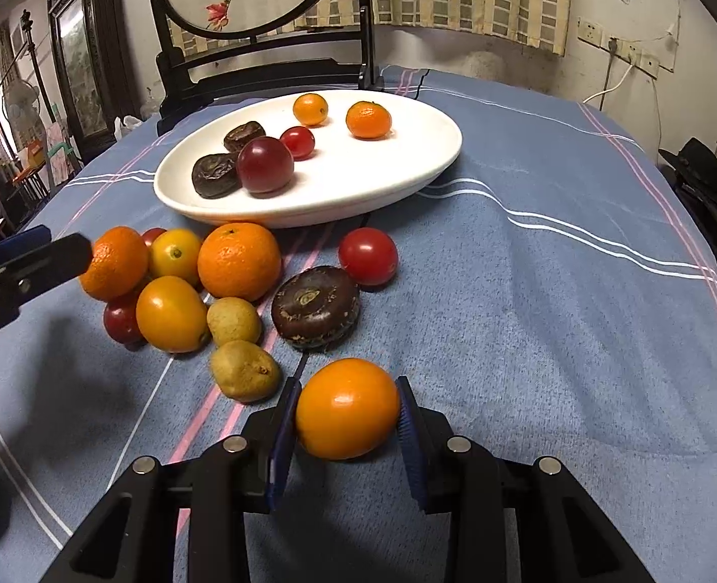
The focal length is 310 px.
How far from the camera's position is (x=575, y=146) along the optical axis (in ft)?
0.97

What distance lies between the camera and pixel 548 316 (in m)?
0.15

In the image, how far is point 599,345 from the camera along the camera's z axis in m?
0.13

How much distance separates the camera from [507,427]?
0.368 feet

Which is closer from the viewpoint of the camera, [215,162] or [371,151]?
[215,162]

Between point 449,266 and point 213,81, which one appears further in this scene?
point 213,81

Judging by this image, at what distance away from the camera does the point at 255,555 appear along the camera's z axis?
0.270 ft

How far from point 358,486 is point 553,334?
120 mm

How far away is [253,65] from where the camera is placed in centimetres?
95.2

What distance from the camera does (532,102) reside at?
1.326 ft

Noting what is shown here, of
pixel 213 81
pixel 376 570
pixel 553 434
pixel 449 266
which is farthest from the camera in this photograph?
pixel 213 81

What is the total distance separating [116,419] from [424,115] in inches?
13.26

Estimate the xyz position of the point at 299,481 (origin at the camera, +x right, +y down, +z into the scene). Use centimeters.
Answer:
(-2.3, 7.4, 10.4)

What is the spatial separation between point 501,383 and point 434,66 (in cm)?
110.2

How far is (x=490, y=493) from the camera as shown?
5.6 cm

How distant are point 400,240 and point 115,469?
0.676 feet

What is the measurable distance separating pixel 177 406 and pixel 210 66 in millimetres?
1449

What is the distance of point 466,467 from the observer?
0.07 meters

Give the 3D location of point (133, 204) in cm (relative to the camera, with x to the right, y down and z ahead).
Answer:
(-22.8, -9.2, 24.9)

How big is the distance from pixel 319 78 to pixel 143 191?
0.939 feet

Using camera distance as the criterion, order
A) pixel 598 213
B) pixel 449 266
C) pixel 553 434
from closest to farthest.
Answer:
pixel 553 434 < pixel 449 266 < pixel 598 213

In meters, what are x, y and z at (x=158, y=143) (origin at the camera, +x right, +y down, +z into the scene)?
(-0.294, -0.226, 0.356)

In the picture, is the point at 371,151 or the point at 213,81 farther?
the point at 213,81
